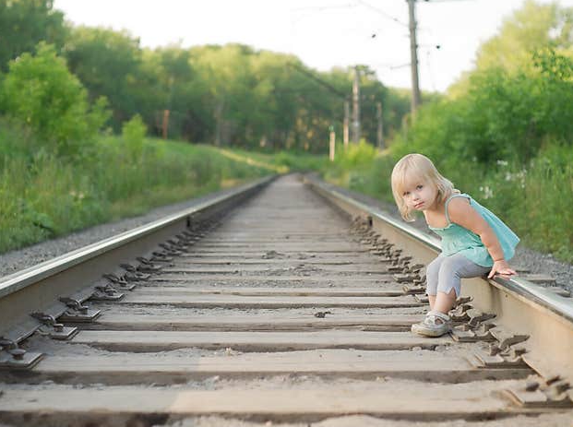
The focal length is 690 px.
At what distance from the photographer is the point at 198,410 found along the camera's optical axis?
2121 millimetres

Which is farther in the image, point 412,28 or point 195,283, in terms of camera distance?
point 412,28

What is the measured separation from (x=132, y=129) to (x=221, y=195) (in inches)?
198

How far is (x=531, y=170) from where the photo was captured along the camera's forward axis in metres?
9.63

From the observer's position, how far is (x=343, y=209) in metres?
12.5

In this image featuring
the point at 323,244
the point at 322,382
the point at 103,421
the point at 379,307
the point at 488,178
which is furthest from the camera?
the point at 488,178

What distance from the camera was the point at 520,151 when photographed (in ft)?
40.5

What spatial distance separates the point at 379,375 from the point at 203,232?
233 inches

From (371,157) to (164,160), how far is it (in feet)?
45.2

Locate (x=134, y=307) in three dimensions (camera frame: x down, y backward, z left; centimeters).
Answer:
(52, -378, 83)

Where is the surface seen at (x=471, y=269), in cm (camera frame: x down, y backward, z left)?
(26, -334, -87)

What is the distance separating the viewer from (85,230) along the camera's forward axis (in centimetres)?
921

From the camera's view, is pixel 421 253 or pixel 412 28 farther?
pixel 412 28

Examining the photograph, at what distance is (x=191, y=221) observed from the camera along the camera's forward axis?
28.3ft

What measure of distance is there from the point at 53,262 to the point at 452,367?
7.63ft

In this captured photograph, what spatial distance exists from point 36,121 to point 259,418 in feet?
52.4

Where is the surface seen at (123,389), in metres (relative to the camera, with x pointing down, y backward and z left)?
(0.60, -2.37, 0.56)

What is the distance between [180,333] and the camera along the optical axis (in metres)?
3.13

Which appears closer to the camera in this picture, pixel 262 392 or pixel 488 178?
pixel 262 392

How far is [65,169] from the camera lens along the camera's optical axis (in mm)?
11933

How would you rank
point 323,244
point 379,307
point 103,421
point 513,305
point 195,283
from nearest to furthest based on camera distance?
point 103,421, point 513,305, point 379,307, point 195,283, point 323,244

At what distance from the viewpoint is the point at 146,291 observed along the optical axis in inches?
169

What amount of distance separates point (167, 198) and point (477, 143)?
676 cm
